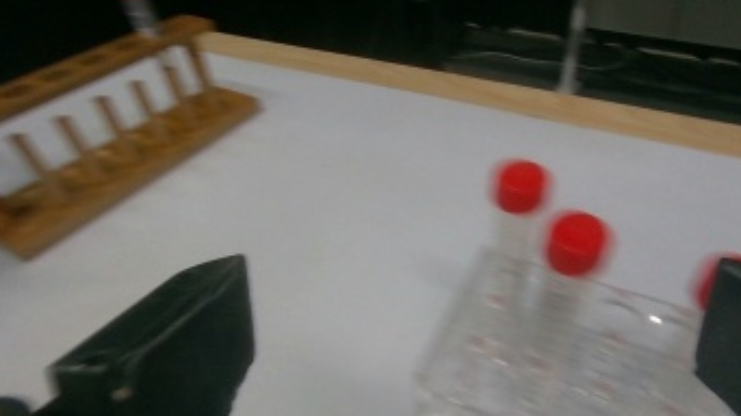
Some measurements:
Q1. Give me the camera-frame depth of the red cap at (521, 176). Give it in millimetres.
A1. Roughly 171 millimetres

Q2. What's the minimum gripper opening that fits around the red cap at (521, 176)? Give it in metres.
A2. Roughly 0.017 metres

